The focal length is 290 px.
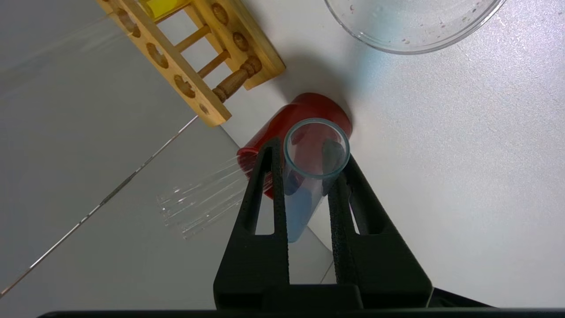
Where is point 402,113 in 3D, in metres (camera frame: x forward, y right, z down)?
(0.233, 0.101, -0.035)

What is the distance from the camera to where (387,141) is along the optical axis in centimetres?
26.6

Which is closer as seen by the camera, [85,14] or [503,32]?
[503,32]

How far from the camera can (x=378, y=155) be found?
287mm

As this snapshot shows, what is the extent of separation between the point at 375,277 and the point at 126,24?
23.9 cm

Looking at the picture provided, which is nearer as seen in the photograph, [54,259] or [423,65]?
[423,65]

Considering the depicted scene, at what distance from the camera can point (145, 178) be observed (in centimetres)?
40.0

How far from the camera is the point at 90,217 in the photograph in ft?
1.184

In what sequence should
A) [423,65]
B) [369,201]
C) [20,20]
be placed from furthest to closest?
[20,20]
[423,65]
[369,201]

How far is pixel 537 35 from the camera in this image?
0.480ft

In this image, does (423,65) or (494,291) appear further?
(494,291)

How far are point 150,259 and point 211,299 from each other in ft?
0.401

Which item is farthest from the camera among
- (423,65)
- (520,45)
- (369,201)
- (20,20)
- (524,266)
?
(20,20)

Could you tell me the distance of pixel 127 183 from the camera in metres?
0.386

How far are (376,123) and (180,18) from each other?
243mm

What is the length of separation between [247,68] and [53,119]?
0.260m

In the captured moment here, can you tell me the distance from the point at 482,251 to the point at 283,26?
0.305 meters

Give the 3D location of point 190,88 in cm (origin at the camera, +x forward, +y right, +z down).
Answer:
(24.0, -7.5, -5.8)

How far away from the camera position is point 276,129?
0.252m

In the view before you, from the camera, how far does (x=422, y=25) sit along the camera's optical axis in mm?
156

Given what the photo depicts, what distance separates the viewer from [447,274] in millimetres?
378

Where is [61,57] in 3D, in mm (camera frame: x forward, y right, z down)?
(347, -269, -122)

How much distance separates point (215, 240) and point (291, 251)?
162 millimetres
